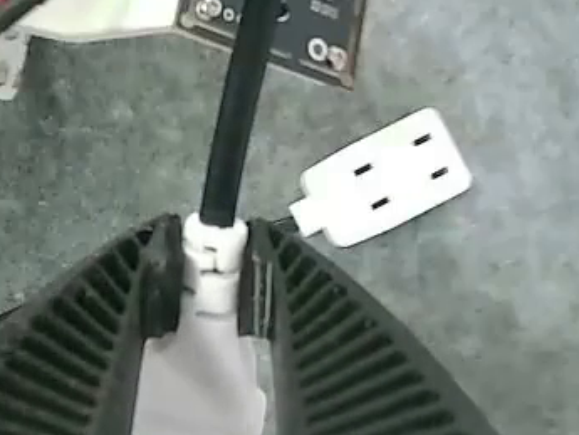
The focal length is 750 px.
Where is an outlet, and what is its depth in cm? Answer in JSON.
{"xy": [386, 178], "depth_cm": 24.6}
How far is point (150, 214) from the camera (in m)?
0.25
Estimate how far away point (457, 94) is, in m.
0.28
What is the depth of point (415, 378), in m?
0.09
